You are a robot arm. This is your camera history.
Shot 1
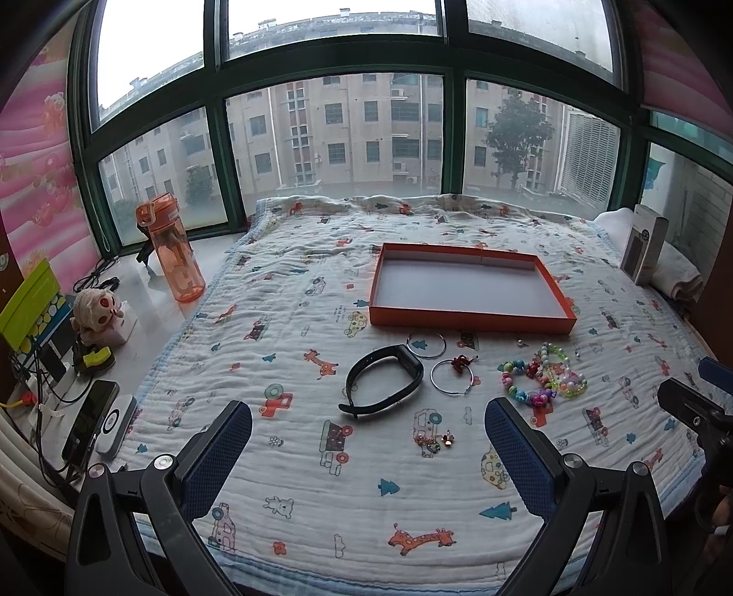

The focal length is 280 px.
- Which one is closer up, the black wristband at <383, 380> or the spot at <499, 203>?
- the black wristband at <383, 380>
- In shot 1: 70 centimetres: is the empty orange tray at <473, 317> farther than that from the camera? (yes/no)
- no
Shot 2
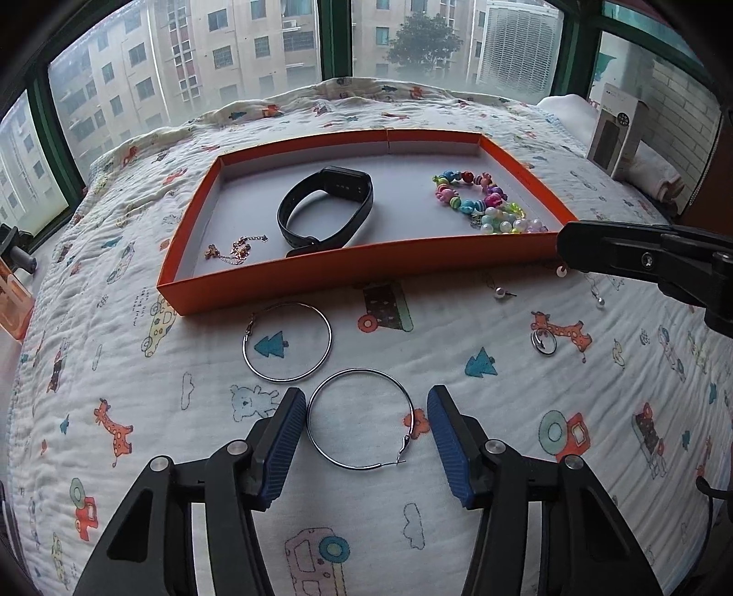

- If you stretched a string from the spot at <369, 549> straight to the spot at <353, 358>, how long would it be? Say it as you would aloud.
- nine centimetres
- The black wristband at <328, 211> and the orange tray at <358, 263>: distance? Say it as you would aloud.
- eight centimetres
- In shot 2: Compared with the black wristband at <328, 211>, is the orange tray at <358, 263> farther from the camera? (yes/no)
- no
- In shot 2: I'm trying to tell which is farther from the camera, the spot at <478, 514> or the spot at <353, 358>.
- the spot at <353, 358>
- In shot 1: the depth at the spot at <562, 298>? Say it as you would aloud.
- thirty-seven centimetres
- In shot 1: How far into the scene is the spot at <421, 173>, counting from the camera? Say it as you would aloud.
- sixty-six centimetres
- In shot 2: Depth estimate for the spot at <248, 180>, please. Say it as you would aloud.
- twenty-five centimetres
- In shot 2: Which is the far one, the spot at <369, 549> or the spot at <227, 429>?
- the spot at <227, 429>
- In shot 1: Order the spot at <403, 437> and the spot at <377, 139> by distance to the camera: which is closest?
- the spot at <403, 437>
